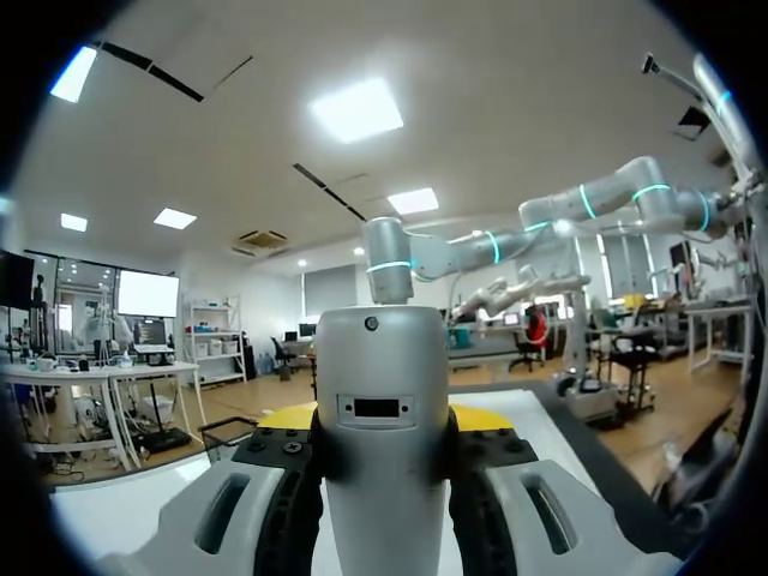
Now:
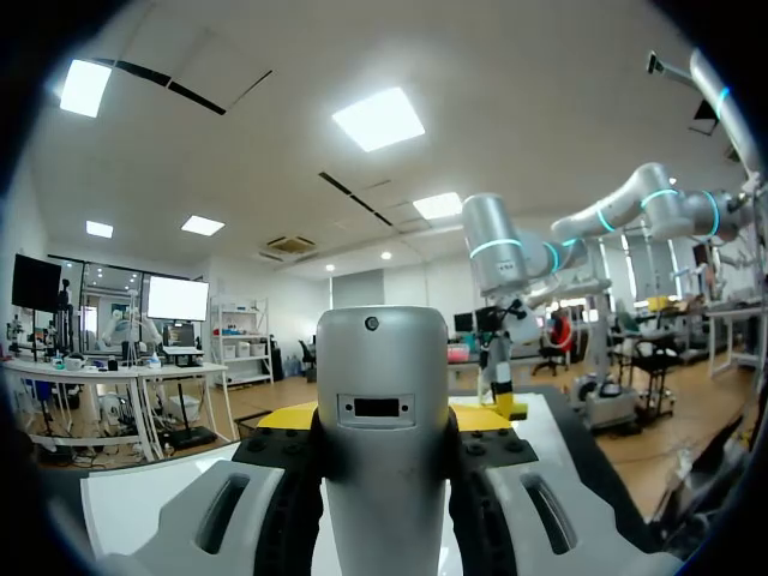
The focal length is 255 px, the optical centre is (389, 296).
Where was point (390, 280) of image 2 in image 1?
[362, 276]
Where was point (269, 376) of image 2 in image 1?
[242, 374]
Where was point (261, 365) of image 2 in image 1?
[233, 363]
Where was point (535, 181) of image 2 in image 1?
[513, 179]
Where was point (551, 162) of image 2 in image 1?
[530, 160]
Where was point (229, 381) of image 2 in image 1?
[202, 380]
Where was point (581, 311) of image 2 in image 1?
[556, 308]
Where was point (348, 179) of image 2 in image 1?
[323, 171]
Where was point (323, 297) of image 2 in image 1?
[295, 293]
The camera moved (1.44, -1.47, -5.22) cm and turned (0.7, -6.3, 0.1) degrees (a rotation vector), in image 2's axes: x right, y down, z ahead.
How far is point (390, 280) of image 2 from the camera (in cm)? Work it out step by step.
Match in image 1: (362, 276)
Lens distortion: small
Corrected for the turn = (362, 276) rotated by (-0.7, 6.3, -0.1) degrees = (390, 279)
Shift in y = 279 - 280 = -1 px, too small to triangulate
Estimated depth: about 551.6 cm
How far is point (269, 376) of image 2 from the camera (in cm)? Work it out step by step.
Match in image 1: (242, 374)
Lens distortion: too large to triangulate
Estimated depth: about 450.7 cm
